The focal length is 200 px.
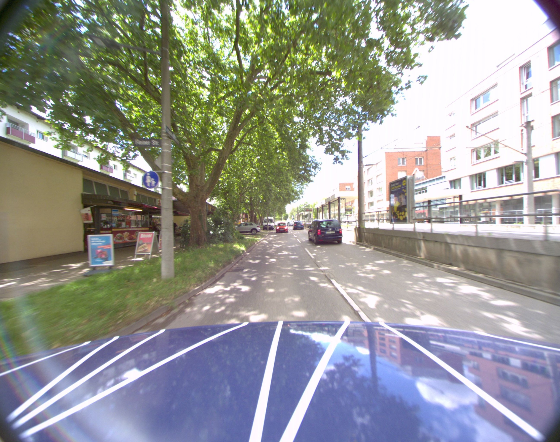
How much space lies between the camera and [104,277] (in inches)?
218

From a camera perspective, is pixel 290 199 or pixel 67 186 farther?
pixel 290 199

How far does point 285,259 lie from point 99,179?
35.4 feet

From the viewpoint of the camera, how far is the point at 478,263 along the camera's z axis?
4743 mm

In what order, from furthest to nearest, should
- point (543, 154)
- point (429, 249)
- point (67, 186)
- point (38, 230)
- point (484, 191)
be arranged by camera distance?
point (484, 191) > point (543, 154) > point (67, 186) > point (38, 230) > point (429, 249)

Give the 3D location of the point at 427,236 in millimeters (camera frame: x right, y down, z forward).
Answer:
(5476, 487, 7351)

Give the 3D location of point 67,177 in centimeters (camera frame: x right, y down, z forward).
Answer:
(-946, -200, 871)

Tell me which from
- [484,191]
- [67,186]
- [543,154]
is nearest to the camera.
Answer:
[67,186]

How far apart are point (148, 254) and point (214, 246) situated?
3.23 m

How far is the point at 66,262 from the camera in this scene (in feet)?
27.1

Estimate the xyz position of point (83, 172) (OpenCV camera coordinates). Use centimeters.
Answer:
(-933, -239, 929)

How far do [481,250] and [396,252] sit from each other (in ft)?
11.6

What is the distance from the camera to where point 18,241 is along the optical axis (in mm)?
6822

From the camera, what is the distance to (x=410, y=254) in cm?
725

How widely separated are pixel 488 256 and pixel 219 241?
10.5 m

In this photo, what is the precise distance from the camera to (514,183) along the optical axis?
18.0 metres

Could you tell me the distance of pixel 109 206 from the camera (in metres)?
9.73

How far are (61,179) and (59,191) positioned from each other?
530 mm

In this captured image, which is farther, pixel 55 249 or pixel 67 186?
pixel 67 186

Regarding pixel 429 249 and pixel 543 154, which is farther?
pixel 543 154

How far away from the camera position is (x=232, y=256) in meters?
8.23

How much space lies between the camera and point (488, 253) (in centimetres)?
449

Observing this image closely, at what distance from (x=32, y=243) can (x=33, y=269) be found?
965 millimetres
